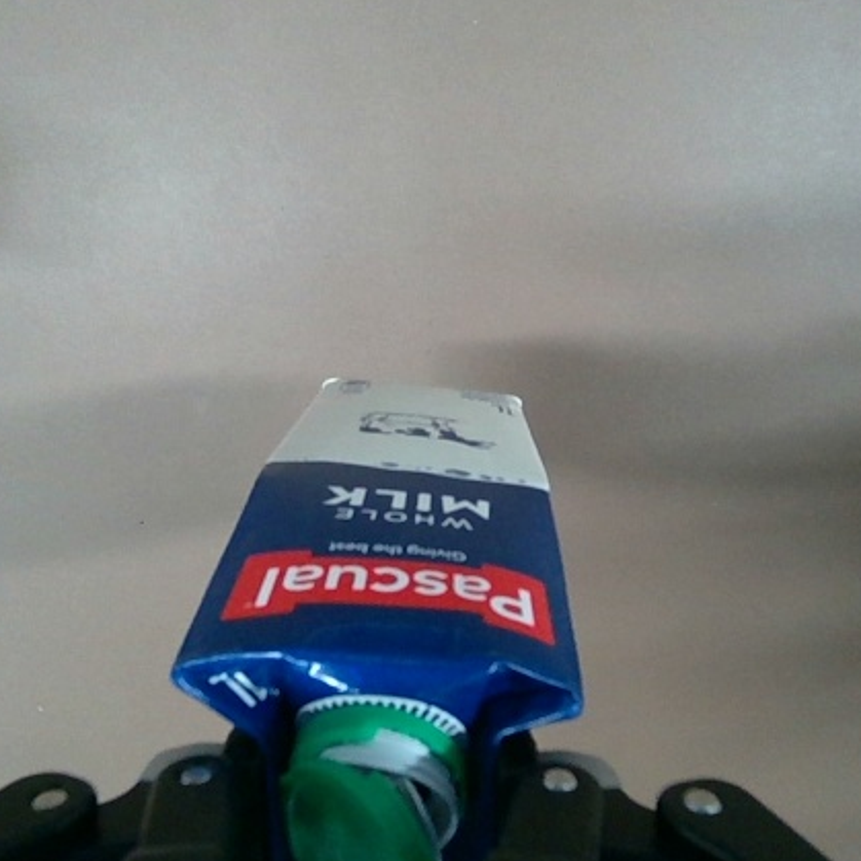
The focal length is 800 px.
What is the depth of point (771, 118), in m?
0.430
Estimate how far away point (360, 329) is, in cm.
45.9
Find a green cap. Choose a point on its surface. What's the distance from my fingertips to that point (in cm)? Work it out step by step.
Where the fingertips would meet: at (388, 741), depth ≈ 16.4 cm
Green cap: at (375, 775), depth ≈ 11.8 cm
Forward = object depth − fingertip depth = 11.8 − 16.4 = -4.6 cm
Right of the fingertips ≈ 0.1 cm
Down from the fingertips ≈ -1.3 cm
Total distance = √(forward² + right² + down²) = √((-4.6)² + 0.1² + (-1.3)²) = 4.8 cm
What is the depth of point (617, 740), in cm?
54.0
